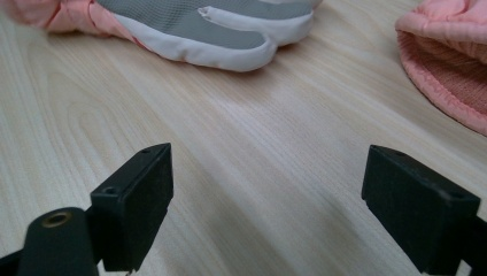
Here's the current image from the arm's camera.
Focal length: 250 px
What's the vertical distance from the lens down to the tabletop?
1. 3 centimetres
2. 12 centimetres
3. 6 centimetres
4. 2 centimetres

2. 12 centimetres

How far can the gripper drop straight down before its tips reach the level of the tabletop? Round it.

2 centimetres.

